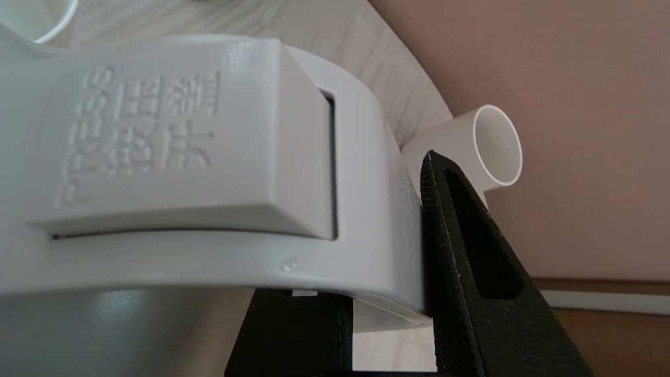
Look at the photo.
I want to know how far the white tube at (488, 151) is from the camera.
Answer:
41.8 cm
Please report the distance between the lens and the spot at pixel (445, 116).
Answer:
51.5 cm
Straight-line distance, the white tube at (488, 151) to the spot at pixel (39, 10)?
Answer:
36.4 cm
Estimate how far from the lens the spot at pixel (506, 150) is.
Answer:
41.1 cm
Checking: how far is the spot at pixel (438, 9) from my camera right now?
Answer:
45.8 cm
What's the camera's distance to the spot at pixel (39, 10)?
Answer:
23.4 cm
